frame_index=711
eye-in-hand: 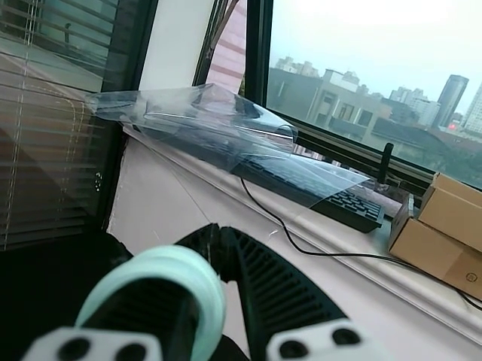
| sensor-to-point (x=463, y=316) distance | 37 centimeters. |
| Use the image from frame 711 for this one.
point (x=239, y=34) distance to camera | 75 centimeters. |
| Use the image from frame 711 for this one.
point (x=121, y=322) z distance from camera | 8 centimeters. |
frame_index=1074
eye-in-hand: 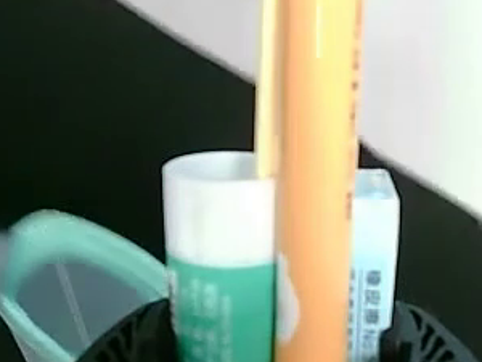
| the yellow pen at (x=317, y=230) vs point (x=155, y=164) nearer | The yellow pen at (x=317, y=230). |
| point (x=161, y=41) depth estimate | 71 centimeters. |
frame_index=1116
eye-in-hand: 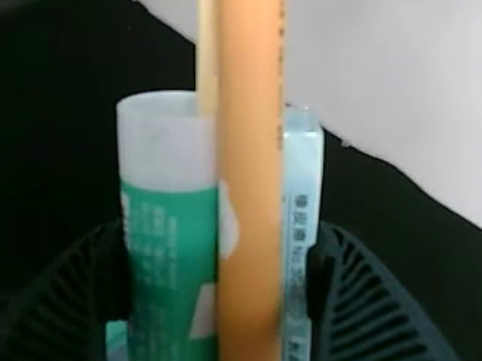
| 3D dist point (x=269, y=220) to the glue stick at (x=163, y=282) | 2 centimeters. |
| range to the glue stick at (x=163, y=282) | 12 centimeters. |
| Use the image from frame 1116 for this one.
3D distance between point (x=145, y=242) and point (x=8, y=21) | 65 centimeters. |
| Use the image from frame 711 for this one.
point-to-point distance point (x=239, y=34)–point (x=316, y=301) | 74 centimeters. |
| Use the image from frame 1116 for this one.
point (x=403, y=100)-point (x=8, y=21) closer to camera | Point (x=403, y=100). |
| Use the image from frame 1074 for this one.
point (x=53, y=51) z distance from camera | 69 centimeters. |
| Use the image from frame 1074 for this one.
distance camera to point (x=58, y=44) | 70 centimeters. |
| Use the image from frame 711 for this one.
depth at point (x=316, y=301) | 9 centimeters. |
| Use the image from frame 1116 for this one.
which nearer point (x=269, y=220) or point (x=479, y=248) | Point (x=269, y=220). |
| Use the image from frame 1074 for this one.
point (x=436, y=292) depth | 51 centimeters. |
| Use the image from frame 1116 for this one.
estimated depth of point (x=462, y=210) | 52 centimeters. |
